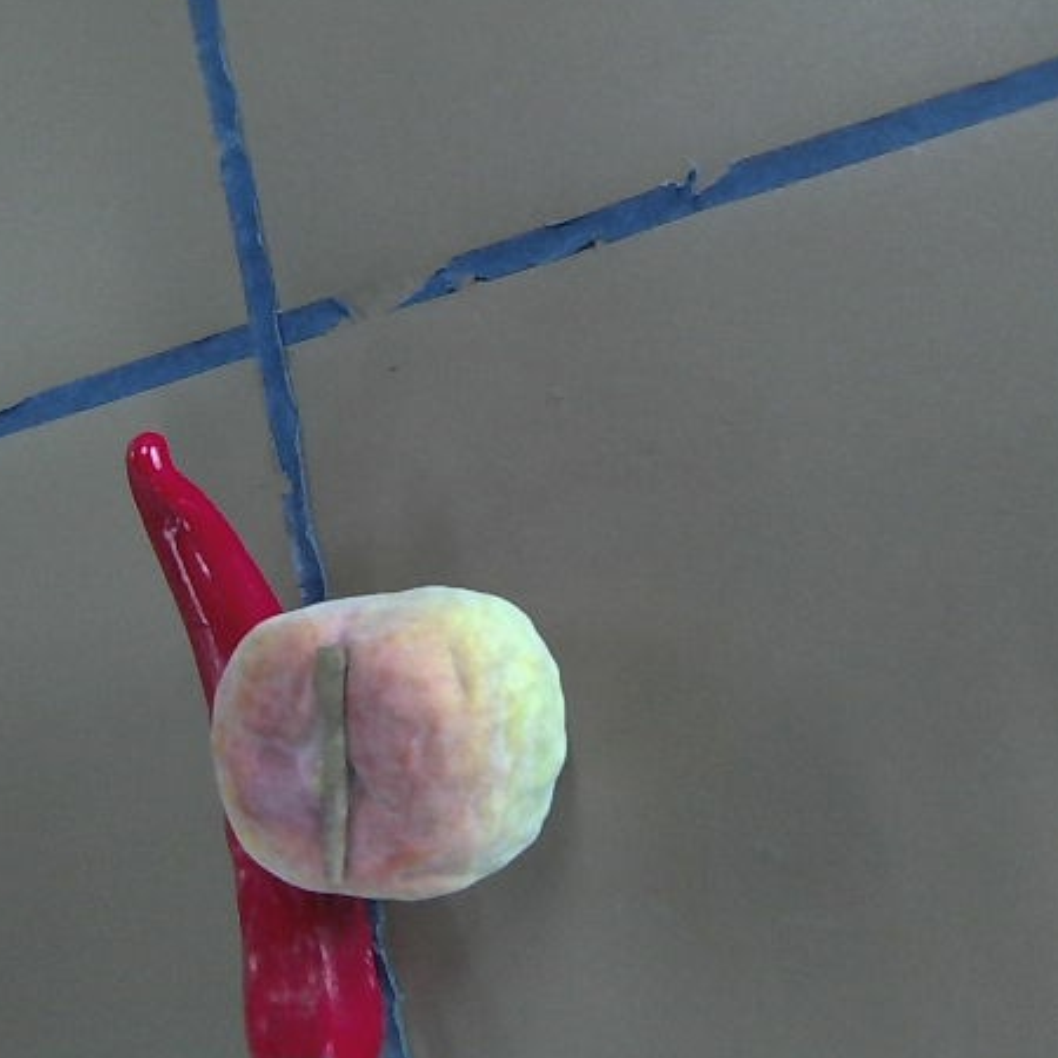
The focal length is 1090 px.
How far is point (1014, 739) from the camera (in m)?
0.255
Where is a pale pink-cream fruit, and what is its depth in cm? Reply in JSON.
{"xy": [452, 675], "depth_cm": 22.7}
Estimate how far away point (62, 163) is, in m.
0.345
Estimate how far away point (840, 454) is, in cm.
27.0
